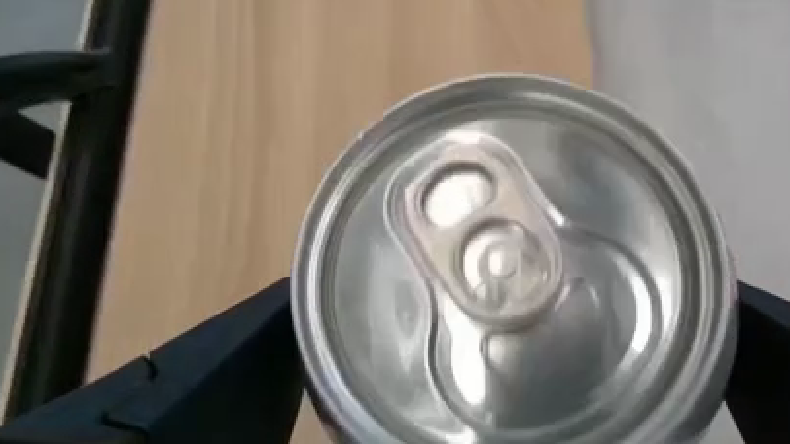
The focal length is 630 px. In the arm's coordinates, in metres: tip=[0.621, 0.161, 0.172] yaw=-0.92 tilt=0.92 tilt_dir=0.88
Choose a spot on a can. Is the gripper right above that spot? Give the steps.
Can: at (512, 281)
Spot straight below the gripper: (509, 305)
Gap right in the picture ≈ 0.005 m
Gap up in the picture ≈ -0.006 m (measured parallel to the ground, though from here the point appears above the landing spot)
Picture right, in the arm's axes = (cos(yaw), sin(yaw)) = (cos(-0.92), sin(-0.92)) = (0.606, -0.796)
Picture up, in the arm's axes = (-sin(yaw), cos(yaw)) = (0.796, 0.606)
Move = gap right × picture right + gap up × picture up = 0.005 × (0.606, -0.796) + (-0.006) × (0.796, 0.606) = (-0.002, -0.008) m
Target = tip + move = (0.621, 0.161) + (-0.002, -0.008) = (0.619, 0.153) m
Length of the move = √((-0.002)² + (-0.008)²) = 0.008 m
Lined up (within 0.02 m)? 0.008 < 0.02, so yes
